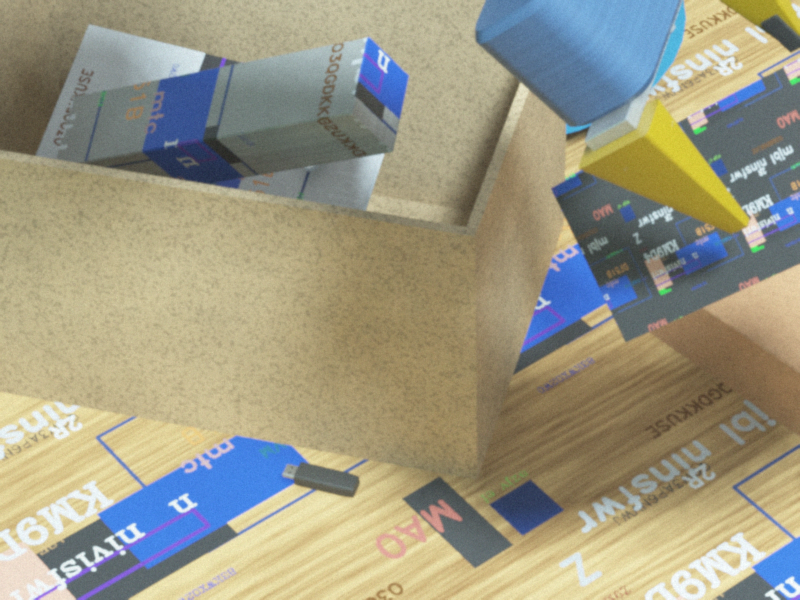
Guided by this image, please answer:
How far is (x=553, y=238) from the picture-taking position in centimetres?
153.9

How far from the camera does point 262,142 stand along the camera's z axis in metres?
1.359

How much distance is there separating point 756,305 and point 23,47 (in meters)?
0.422

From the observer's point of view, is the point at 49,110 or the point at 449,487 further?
the point at 49,110

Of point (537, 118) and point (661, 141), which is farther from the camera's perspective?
point (537, 118)

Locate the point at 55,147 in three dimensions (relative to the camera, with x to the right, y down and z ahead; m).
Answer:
(-0.181, -0.080, 1.465)

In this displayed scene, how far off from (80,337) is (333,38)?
21.9cm

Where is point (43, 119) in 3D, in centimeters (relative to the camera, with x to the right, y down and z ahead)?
(-20.1, -10.2, 157.5)

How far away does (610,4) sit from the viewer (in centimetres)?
101.3

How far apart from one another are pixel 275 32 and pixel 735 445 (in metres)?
0.336

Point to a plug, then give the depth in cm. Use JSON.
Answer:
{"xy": [323, 479], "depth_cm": 142.2}

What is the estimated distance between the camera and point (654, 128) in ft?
3.328

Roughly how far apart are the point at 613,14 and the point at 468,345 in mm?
375

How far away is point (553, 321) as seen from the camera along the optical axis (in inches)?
59.48

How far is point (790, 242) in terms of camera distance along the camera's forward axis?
1.069 m

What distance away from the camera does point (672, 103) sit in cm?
163.9

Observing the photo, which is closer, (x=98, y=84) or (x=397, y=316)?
(x=397, y=316)

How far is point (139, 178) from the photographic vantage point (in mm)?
1347
